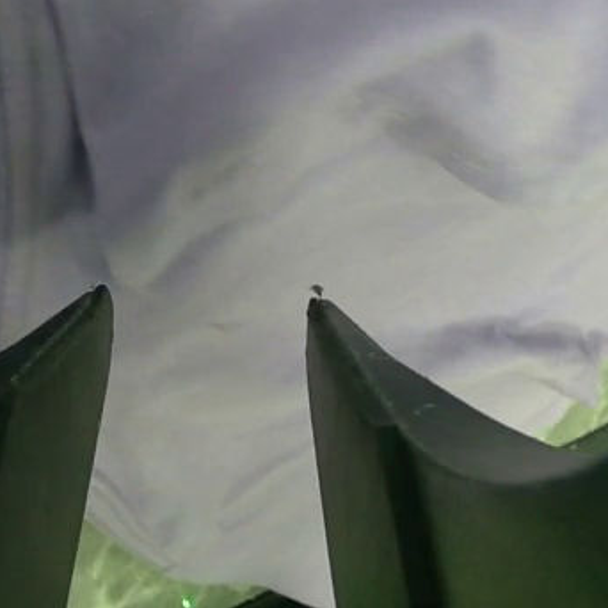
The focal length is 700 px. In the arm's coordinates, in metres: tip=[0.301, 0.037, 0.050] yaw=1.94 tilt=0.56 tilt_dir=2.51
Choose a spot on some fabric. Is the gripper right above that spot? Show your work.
Fabric: pixel (399, 47)
Where the gripper would land: (137, 213)
Error right in the image ≈ 0.079 m
Error up in the image ≈ 0.033 m
Image right, in the arm's axes = (cos(yaw), sin(yaw)) = (cos(1.94), sin(1.94)) = (-0.361, 0.933)
Image up, in the arm's axes = (-sin(yaw), cos(yaw)) = (-0.933, -0.361)
Move = error right * image right + error up * image up = 0.079 * (-0.361, 0.933) + 0.033 * (-0.933, -0.361) = (-0.059, 0.062) m
Goal = tip + move = (0.301, 0.037) + (-0.059, 0.062) = (0.242, 0.099) m
Distance to move = sqrt((-0.059)^2 + 0.062^2) = 0.086 m
Lined up (within 0.02 m)? 0.086 >= 0.02, so no
